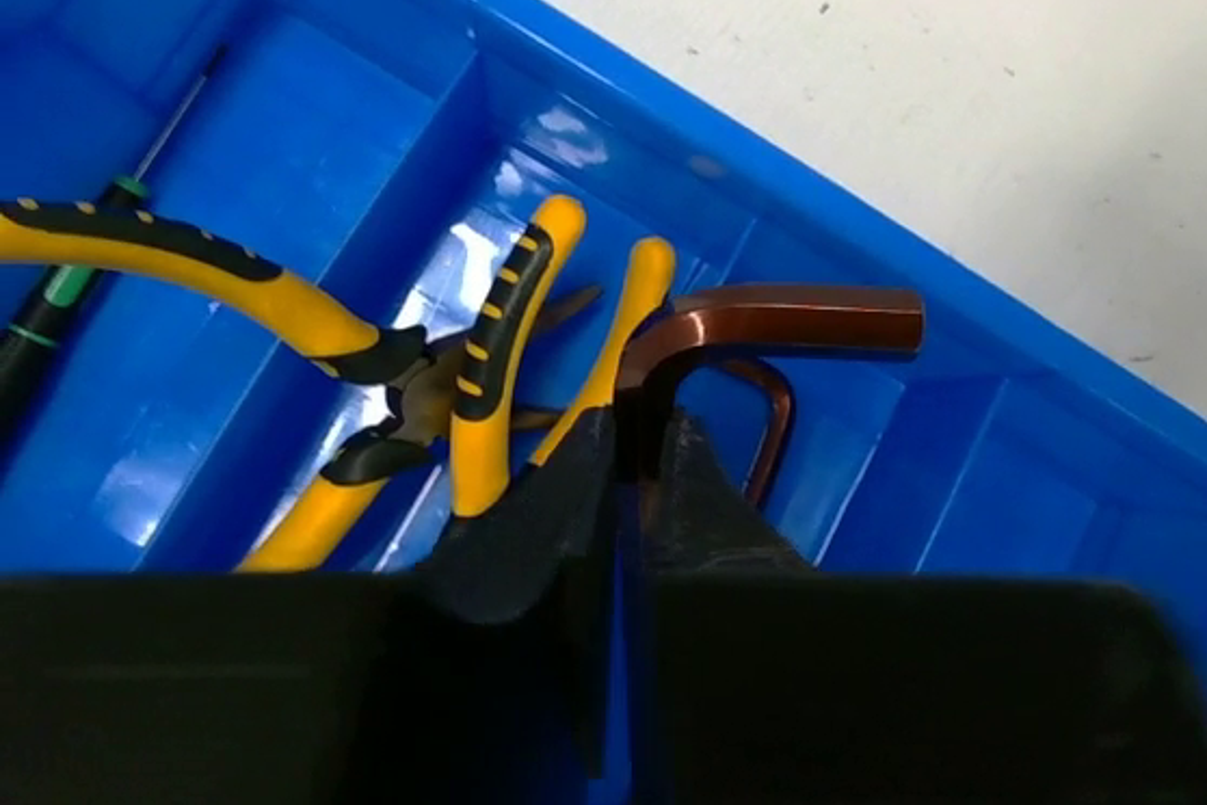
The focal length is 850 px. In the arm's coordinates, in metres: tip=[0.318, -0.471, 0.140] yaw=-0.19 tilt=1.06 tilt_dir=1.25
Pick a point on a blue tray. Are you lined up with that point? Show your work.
Blue tray: at (974, 340)
Going straight down, the gripper lands at: (645, 432)
Error right in the picture ≈ 0.095 m
Error up in the picture ≈ 0.027 m
Picture right, in the arm's axes = (cos(yaw), sin(yaw)) = (cos(-0.19), sin(-0.19)) = (0.982, -0.189)
Picture up, in the arm's axes = (-sin(yaw), cos(yaw)) = (0.189, 0.982)
Move = error right × picture right + error up × picture up = 0.095 × (0.982, -0.189) + 0.027 × (0.189, 0.982) = (0.098, 0.009) m
Goal = tip + move = (0.318, -0.471) + (0.098, 0.009) = (0.416, -0.462) m
Length of the move = √(0.098² + 0.009²) = 0.098 m
Lined up (within 0.02 m)? 0.098 ≥ 0.02, so no
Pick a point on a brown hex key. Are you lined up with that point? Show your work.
Brown hex key: at (801, 327)
Going straight down, the gripper lands at: (645, 432)
Error right in the picture ≈ 0.016 m
Error up in the picture ≈ 0.013 m
Picture right, in the arm's axes = (cos(yaw), sin(yaw)) = (cos(-0.19), sin(-0.19)) = (0.982, -0.189)
Picture up, in the arm's axes = (-sin(yaw), cos(yaw)) = (0.189, 0.982)
Move = error right × picture right + error up × picture up = 0.016 × (0.982, -0.189) + 0.013 × (0.189, 0.982) = (0.018, 0.010) m
Goal = tip + move = (0.318, -0.471) + (0.018, 0.010) = (0.336, -0.461) m
Length of the move = √(0.018² + 0.010²) = 0.021 m
Lined up (within 0.02 m)? 0.021 ≥ 0.02, so no
